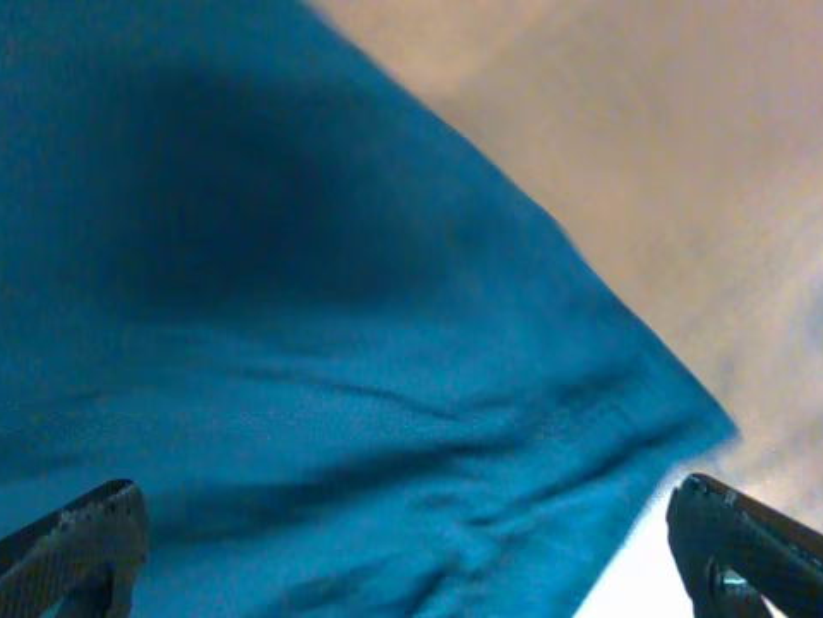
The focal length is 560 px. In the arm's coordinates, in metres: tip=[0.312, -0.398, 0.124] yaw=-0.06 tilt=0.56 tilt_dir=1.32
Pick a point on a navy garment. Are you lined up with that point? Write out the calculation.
Navy garment: pixel (220, 292)
Going straight down, the gripper lands at: (367, 423)
Offset right in the image ≈ -0.059 m
Offset up in the image ≈ 0.051 m
Image right, in the arm's axes = (cos(yaw), sin(yaw)) = (cos(-0.06), sin(-0.06)) = (0.998, -0.060)
Image up, in the arm's axes = (-sin(yaw), cos(yaw)) = (0.060, 0.998)
Move = offset right · image right + offset up · image up = -0.059 · (0.998, -0.060) + 0.051 · (0.060, 0.998) = (-0.056, 0.054) m
Goal = tip + move = (0.312, -0.398) + (-0.056, 0.054) = (0.256, -0.344) m
Distance to move = √((-0.056)² + 0.054²) = 0.078 m
Lined up (within 0.02 m)? 0.078 ≥ 0.02, so no
